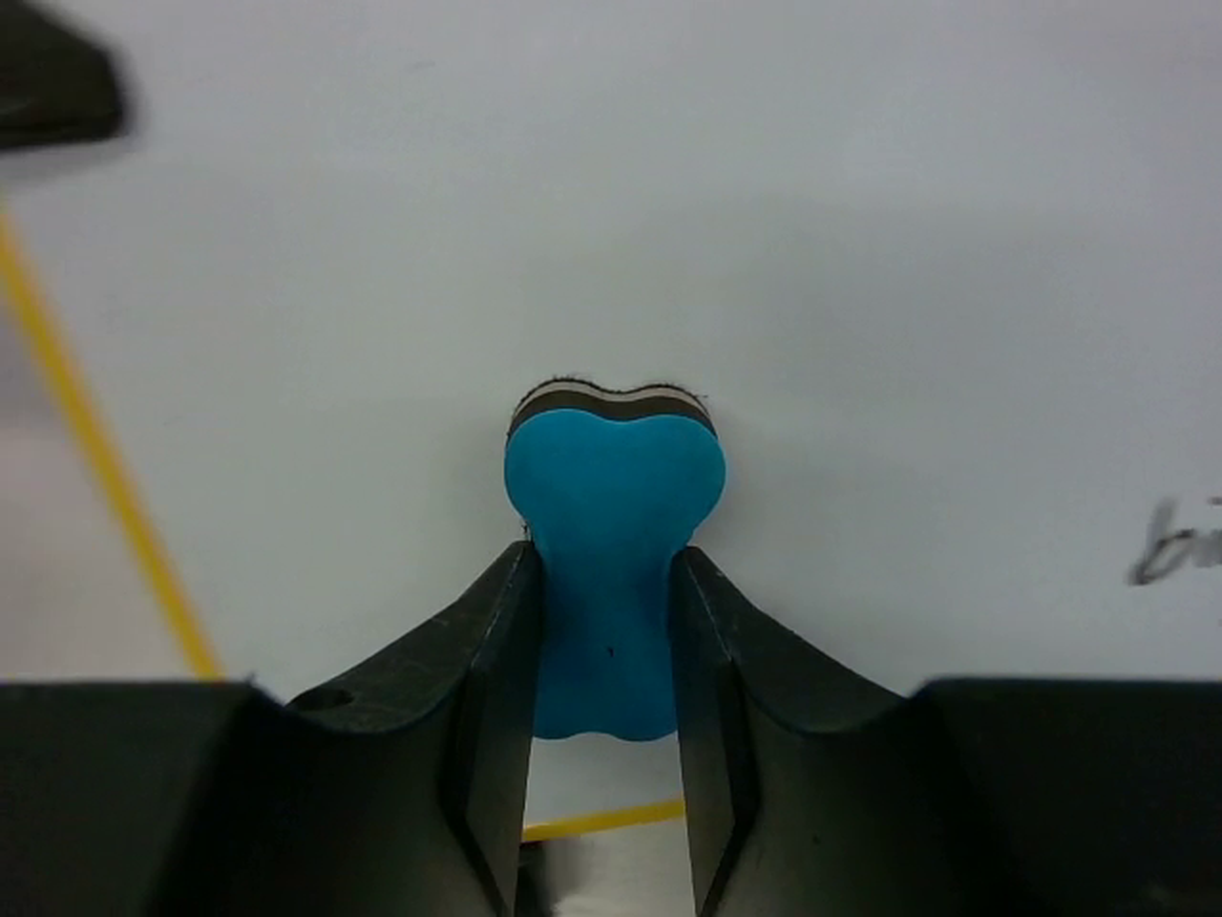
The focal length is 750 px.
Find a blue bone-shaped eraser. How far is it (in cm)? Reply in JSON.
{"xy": [615, 480], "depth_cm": 13.0}
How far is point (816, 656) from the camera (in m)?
0.089
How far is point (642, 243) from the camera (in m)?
0.259
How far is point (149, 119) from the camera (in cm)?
28.8
